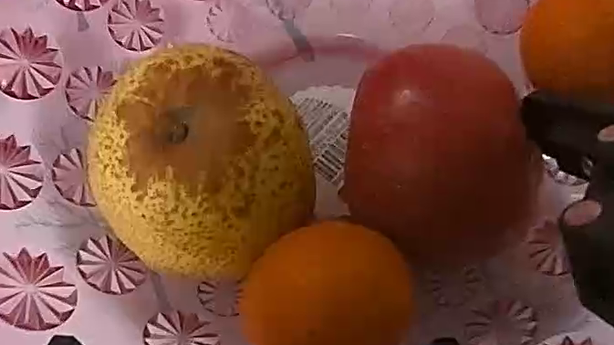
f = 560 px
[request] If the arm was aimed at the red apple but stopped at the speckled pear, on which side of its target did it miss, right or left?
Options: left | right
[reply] left
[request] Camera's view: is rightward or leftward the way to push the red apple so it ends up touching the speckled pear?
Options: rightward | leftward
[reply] leftward
